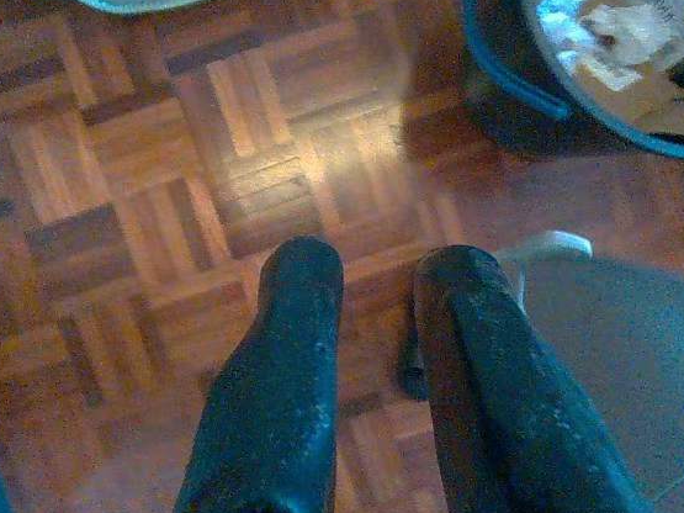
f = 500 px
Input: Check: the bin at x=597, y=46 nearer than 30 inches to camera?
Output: Yep
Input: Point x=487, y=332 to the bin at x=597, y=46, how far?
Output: 19 inches
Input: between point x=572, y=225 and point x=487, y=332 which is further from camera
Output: Looks like point x=572, y=225.
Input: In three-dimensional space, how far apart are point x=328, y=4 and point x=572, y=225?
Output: Roughly 16 inches in a straight line.
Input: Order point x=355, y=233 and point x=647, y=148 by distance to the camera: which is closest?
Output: Going with point x=647, y=148.
